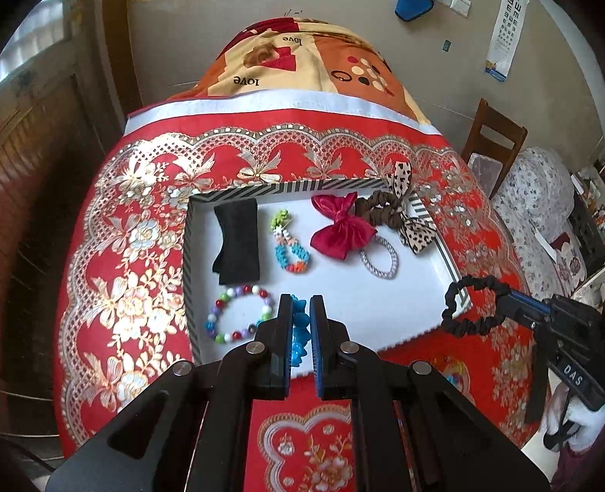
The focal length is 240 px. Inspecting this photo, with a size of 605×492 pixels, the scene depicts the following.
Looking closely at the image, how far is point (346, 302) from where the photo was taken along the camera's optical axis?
10.45 inches

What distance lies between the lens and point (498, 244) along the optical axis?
1.215 ft

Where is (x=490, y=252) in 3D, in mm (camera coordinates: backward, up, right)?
(-353, -12, 367)

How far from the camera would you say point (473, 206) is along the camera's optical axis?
1.353 feet

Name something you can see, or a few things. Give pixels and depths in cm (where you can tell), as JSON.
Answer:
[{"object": "striped-rimmed white tray", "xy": [287, 186], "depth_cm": 30.7}, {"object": "black scrunchie", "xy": [475, 305]}, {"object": "striped tray", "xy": [186, 264], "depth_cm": 22.8}, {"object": "red floral cloth", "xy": [122, 241], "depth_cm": 26.0}]

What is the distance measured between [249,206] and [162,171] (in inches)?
7.30

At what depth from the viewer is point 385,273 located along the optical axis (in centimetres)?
29.2

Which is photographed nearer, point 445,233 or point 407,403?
point 407,403

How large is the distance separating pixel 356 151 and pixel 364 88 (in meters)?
0.184

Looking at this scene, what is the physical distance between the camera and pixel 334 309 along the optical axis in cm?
25.9

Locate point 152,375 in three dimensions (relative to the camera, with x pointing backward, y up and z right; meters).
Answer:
(-0.188, -0.139, -0.161)

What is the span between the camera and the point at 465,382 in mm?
224

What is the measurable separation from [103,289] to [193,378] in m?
0.273

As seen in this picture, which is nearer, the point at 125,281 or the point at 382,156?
the point at 125,281

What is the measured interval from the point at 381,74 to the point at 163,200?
612 millimetres

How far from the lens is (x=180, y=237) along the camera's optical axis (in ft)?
0.915

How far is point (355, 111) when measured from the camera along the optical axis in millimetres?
409

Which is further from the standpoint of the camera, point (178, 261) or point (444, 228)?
point (444, 228)
